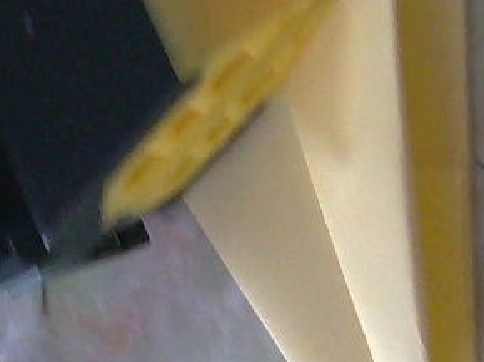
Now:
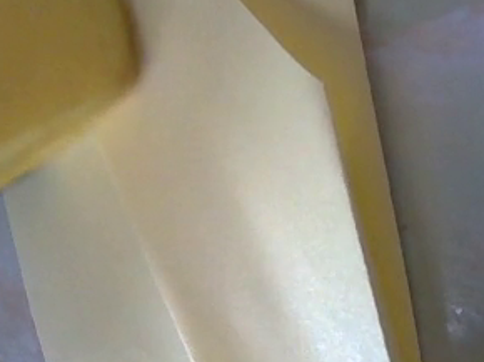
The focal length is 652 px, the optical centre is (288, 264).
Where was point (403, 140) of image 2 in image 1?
out of view
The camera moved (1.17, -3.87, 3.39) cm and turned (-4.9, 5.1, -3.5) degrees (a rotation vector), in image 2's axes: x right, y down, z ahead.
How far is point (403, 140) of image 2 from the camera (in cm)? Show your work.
In image 1: out of view, so can't triangulate
Estimated depth: about 6.9 cm
